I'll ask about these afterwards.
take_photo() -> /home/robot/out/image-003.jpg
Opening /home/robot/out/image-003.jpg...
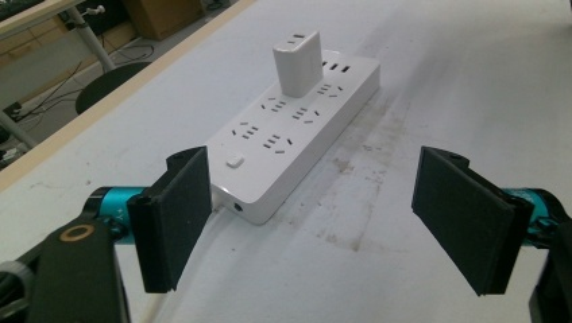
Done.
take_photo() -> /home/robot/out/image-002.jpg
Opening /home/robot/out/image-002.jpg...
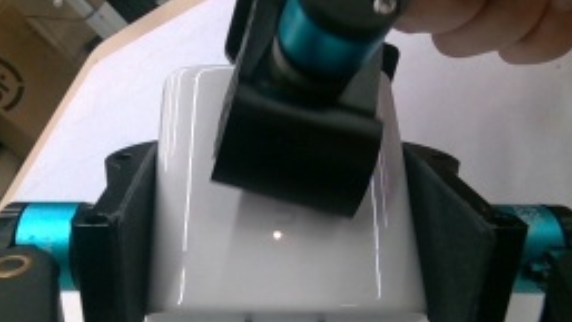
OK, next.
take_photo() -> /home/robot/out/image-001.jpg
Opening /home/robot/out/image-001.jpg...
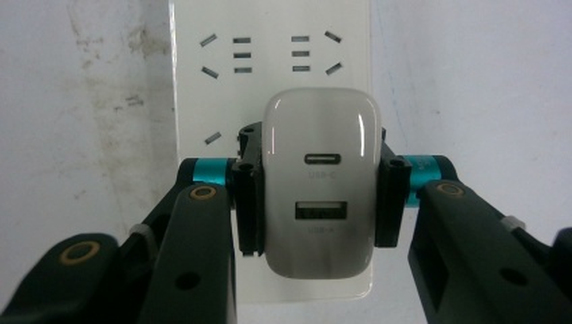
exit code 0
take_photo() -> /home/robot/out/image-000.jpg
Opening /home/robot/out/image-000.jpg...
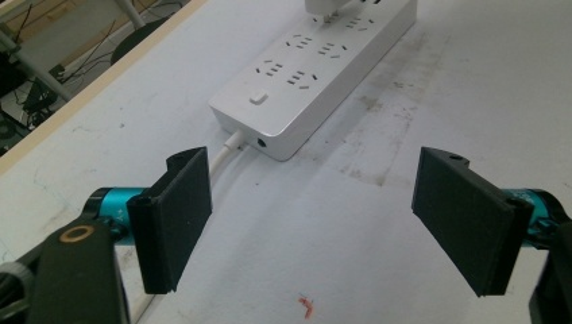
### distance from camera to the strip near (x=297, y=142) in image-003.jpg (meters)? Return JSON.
{"value_m": 0.246}

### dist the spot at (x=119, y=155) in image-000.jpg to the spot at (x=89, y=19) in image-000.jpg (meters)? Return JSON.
{"value_m": 1.883}

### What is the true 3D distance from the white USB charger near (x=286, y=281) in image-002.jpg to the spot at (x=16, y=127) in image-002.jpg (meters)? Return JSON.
{"value_m": 3.094}

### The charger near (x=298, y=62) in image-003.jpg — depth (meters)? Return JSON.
{"value_m": 0.269}

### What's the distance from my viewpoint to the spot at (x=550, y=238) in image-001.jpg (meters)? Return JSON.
{"value_m": 0.163}

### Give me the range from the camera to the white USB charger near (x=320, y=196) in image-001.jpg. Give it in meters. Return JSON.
{"value_m": 0.090}

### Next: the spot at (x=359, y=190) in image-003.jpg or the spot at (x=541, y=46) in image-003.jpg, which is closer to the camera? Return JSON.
{"value": "spot at (x=359, y=190) in image-003.jpg"}

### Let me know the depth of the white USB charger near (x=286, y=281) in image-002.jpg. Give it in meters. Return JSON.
{"value_m": 0.084}

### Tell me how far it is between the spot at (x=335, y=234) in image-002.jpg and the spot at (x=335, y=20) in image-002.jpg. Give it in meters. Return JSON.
{"value_m": 0.037}

